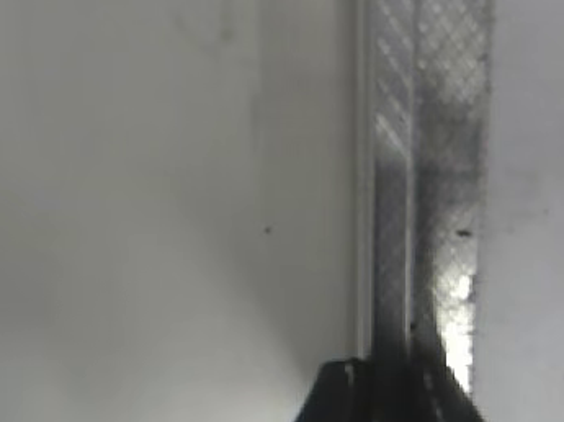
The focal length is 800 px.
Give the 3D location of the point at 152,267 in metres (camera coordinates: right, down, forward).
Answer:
(-0.018, 0.008, 0.116)

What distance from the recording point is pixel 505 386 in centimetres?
12.3

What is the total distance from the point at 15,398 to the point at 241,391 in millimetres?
32

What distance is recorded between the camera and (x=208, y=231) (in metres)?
0.115

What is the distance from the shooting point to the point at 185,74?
10.8cm

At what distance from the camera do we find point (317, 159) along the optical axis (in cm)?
11.1

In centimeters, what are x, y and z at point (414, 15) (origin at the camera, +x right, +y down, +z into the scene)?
(1.7, -2.6, 10.5)

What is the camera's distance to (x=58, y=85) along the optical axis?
108 millimetres

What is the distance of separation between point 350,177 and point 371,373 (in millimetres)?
29

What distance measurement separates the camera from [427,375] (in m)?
0.109

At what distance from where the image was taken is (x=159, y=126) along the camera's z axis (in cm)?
11.0

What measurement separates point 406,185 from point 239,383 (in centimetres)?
3.9

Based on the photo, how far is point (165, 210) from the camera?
11.3cm

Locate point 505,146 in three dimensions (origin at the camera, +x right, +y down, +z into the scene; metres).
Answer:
(0.032, -0.009, 0.111)

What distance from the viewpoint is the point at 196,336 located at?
11.9 centimetres
